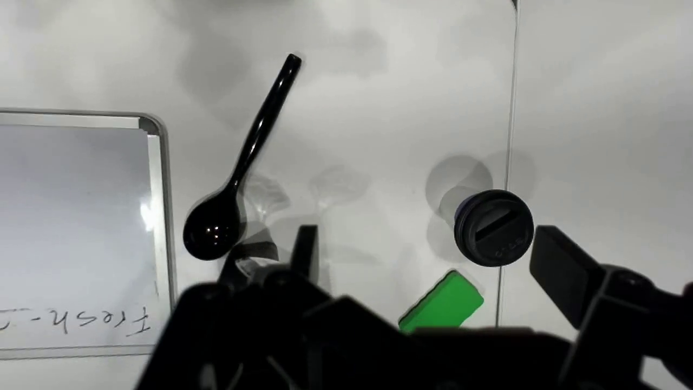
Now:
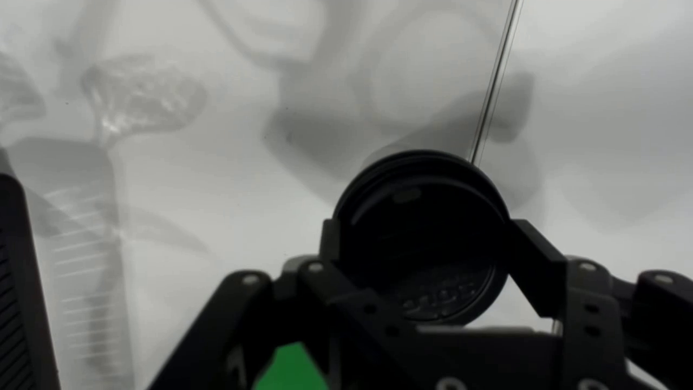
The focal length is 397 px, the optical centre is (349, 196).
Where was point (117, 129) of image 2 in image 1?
[326, 205]
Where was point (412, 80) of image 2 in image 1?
[470, 149]
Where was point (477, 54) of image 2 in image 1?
[499, 131]
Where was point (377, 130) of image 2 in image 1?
[457, 177]
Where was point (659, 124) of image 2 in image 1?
[593, 144]
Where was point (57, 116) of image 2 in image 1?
[296, 205]
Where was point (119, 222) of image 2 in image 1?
[328, 255]
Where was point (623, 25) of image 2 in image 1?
[563, 103]
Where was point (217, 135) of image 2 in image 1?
[377, 197]
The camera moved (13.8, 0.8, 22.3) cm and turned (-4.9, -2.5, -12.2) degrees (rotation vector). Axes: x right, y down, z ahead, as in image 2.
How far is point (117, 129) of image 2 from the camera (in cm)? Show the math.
In image 1: (326, 205)
Lens distortion: small
Corrected for the turn = (326, 205) rotated by (4.9, 2.5, 12.2) degrees = (345, 168)
Shift in x = 345 - 117 = 228 px
Pixels from centre = 345 - 349 = -4 px
Depth = (focal length · move right - pixels from centre · move ahead) / shift = (397 · 13.8 - (-4) · 22.3) / 228 = (5478.6 - (-89.2)) / 228 = 5567.8 / 228 = 24.4 cm
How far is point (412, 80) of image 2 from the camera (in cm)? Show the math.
In image 1: (470, 149)
Lens distortion: small
Corrected for the turn = (470, 149) rotated by (4.9, 2.5, 12.2) degrees = (502, 143)
Shift in x = 502 - 412 = 90 px
Pixels from centre = 502 - 349 = 153 px
Depth = (focal length · move right - pixels from centre · move ahead) / shift = (397 · 13.8 - 153 · 22.3) / 90 = (5478.6 - 3411.9) / 90 = 2066.7 / 90 = 23.0 cm
